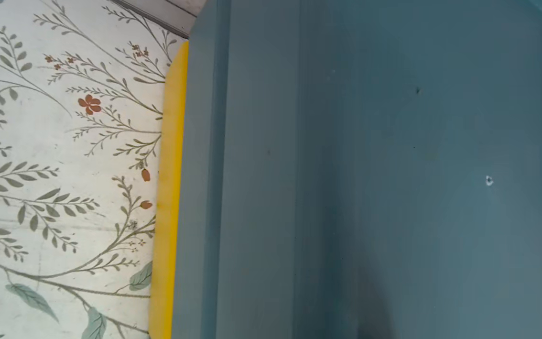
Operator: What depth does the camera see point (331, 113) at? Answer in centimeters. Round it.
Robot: 9 centimeters or so.
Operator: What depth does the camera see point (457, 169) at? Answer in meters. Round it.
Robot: Somewhere near 0.12 meters.
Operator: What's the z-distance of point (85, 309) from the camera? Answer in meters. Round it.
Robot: Estimated at 0.24 meters.
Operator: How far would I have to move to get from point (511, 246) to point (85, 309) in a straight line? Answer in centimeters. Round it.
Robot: Approximately 27 centimeters.
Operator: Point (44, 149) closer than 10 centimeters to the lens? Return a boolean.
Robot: false
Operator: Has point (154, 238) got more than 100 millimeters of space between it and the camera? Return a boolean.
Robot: true
